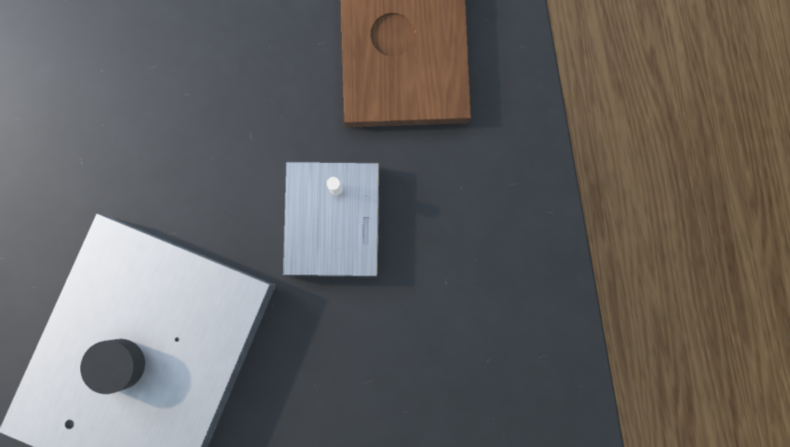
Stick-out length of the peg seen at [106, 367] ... 30mm
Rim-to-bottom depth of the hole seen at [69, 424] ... 10mm
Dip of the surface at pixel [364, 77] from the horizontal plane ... 0 degrees
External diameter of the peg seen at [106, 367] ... 45mm
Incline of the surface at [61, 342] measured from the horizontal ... 0 degrees
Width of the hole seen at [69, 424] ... 8mm
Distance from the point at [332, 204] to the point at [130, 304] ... 199mm
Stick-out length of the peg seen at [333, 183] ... 35mm
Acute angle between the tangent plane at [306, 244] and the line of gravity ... 90 degrees
